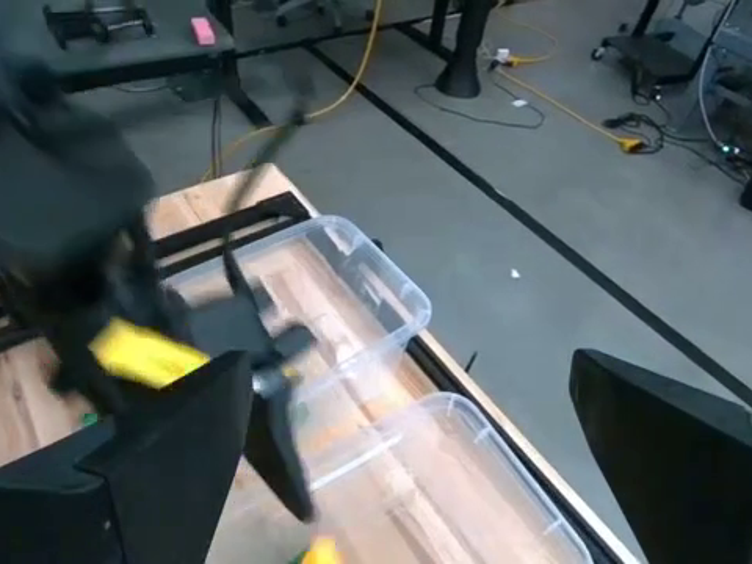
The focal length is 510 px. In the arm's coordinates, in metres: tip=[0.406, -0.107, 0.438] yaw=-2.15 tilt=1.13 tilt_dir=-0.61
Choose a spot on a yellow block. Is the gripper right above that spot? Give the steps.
Yellow block: pixel (149, 353)
Where the gripper would land: below the image
Offset right in the image ≈ -0.104 m
Offset up in the image ≈ 0.074 m
Image right, in the arm's axes = (cos(yaw), sin(yaw)) = (cos(-2.15), sin(-2.15)) = (-0.547, -0.837)
Image up, in the arm's axes = (-sin(yaw), cos(yaw)) = (0.837, -0.547)
Move = offset right · image right + offset up · image up = -0.104 · (-0.547, -0.837) + 0.074 · (0.837, -0.547) = (0.119, 0.047) m
New position = tip + move = (0.406, -0.107) + (0.119, 0.047) = (0.525, -0.060) m
Length of the move = √(0.119² + 0.047²) = 0.128 m
Lined up (within 0.02 m)? 0.128 ≥ 0.02, so no
